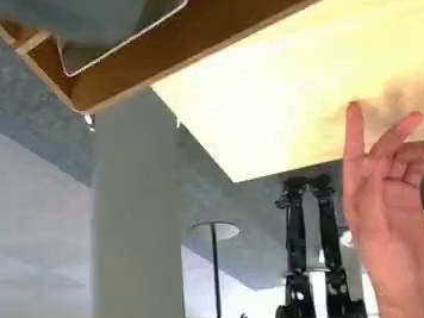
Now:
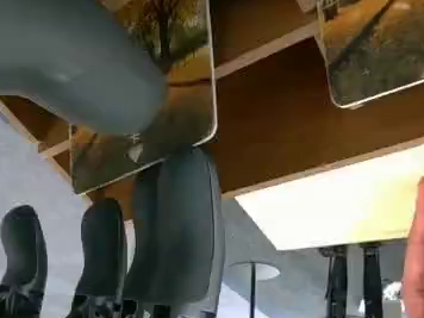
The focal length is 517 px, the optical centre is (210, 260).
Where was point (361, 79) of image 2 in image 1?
out of view
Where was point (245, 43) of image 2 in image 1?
out of view
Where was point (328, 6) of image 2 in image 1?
out of view
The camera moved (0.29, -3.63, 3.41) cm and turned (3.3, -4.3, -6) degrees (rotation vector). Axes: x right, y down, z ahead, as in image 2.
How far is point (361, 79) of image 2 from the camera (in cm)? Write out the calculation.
Match in image 1: out of view, so can't triangulate
Depth by eye ≈ 9.9 cm
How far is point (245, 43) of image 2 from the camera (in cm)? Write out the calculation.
Match in image 1: out of view, so can't triangulate
Depth by eye ≈ 11.7 cm
